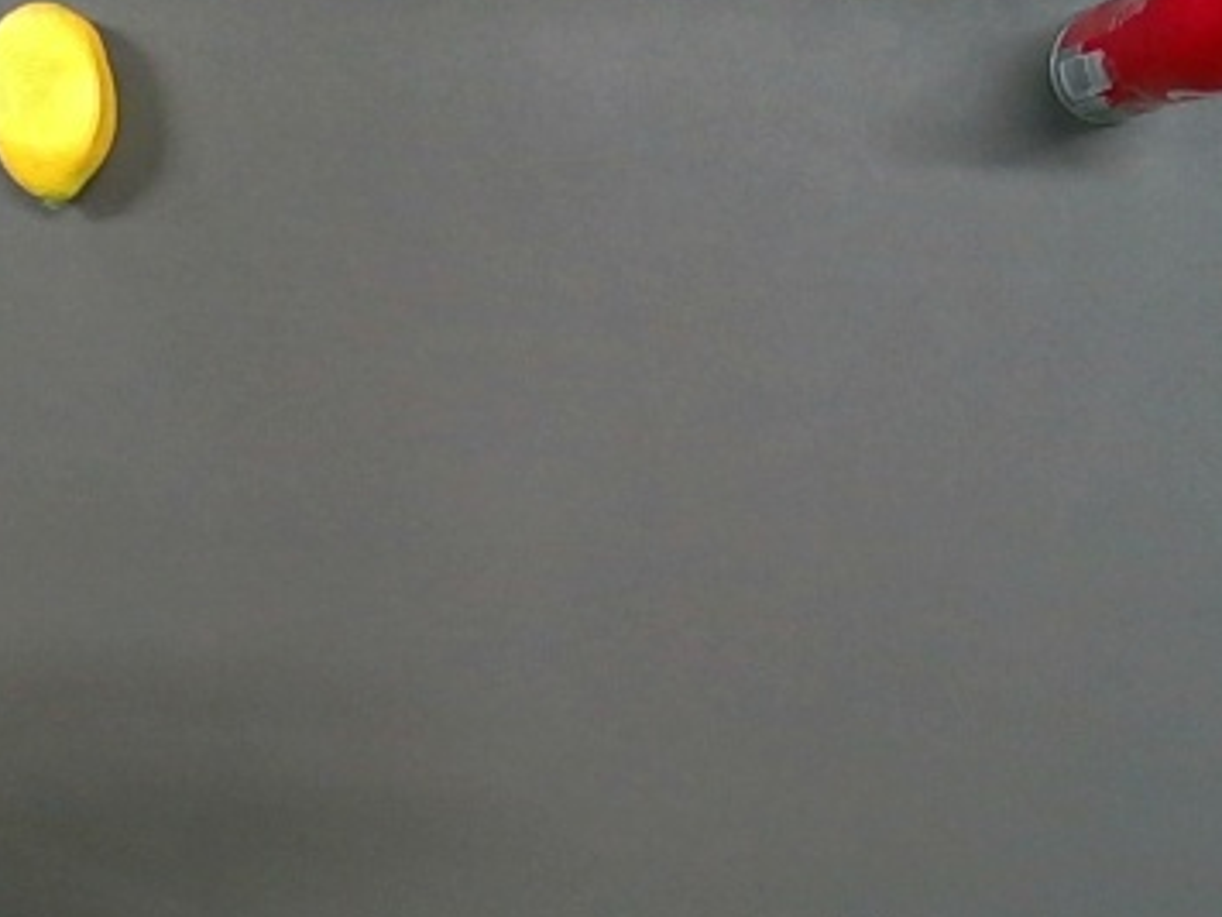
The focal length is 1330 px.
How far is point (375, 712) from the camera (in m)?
0.663
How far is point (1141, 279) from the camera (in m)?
0.628
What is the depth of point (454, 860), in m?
0.676
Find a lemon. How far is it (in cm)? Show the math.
Location: (46, 66)
Opposite edges: (22, 4), (75, 192)
Span in pixels = √((75 − 22)² + (192 − 4)²) = 195 px
Real span ≈ 8.3 cm
Depth = focal length × real span / span in pixels = 1330 × 8.3 / 195 = 56.6 cm
